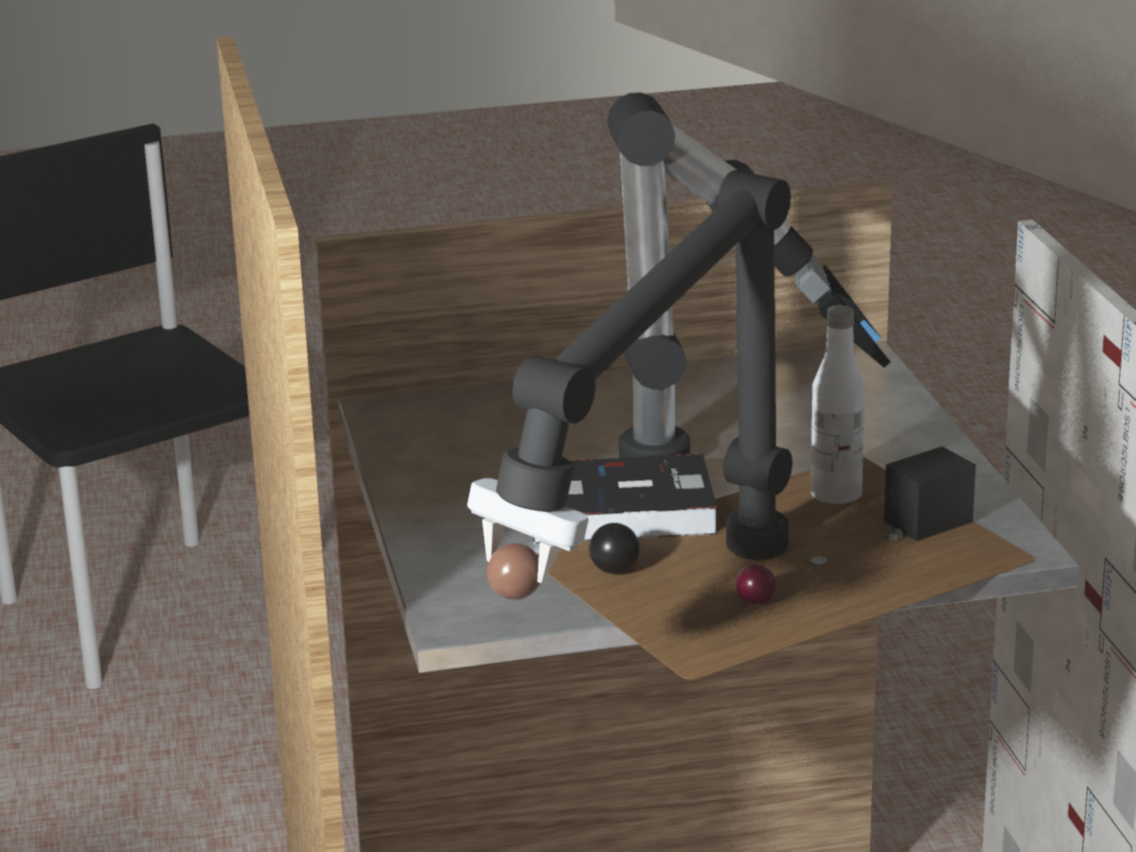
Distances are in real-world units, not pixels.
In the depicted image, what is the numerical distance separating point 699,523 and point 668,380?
0.636 feet

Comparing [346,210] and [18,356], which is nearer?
[18,356]

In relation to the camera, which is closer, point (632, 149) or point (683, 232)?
point (632, 149)

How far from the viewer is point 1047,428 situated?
10.648 ft

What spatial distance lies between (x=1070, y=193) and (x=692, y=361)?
3.469 meters

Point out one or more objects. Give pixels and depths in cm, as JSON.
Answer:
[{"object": "block", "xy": [930, 493], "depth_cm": 273.9}]

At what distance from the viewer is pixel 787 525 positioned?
2.729 m

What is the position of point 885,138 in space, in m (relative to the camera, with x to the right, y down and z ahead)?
(0.898, -0.813, 6.905)

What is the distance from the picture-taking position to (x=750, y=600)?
103.10 inches

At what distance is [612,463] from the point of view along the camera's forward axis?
2.881m

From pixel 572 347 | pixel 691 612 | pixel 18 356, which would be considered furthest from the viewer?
pixel 18 356

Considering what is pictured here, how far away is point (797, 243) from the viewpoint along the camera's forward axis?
113.31 inches

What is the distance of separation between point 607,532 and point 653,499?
5.20 inches

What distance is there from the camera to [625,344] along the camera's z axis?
2.355 metres

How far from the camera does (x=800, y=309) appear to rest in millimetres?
3257

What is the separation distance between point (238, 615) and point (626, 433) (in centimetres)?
172.9

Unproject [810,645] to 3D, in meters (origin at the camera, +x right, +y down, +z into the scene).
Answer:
(0.346, 0.313, 3.482)

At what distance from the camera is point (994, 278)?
592.4 centimetres
